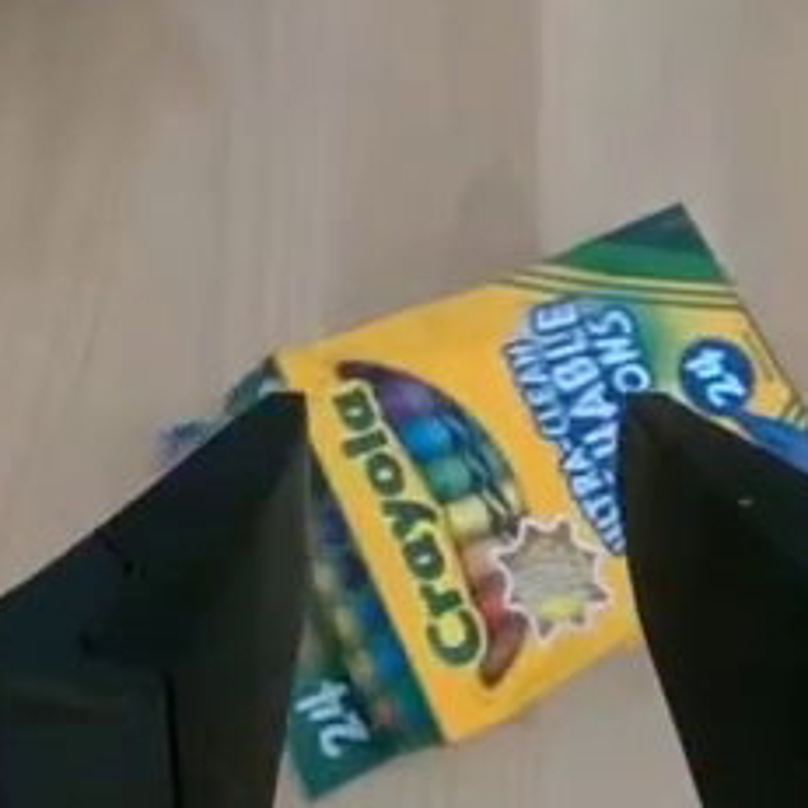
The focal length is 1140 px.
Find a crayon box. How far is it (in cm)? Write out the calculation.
Pixel: (505, 491)
Opposite edges: (438, 303), (586, 665)
Size in the image = √((586 − 438)² + (665 − 303)²) = 391 px
Actual size ≈ 6.9 cm
Depth = focal length × actual size ÷ size in the image = 1140 × 6.9 ÷ 391 = 20.1 cm
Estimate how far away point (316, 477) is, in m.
0.195
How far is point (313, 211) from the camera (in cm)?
25.0
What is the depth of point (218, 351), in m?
0.231
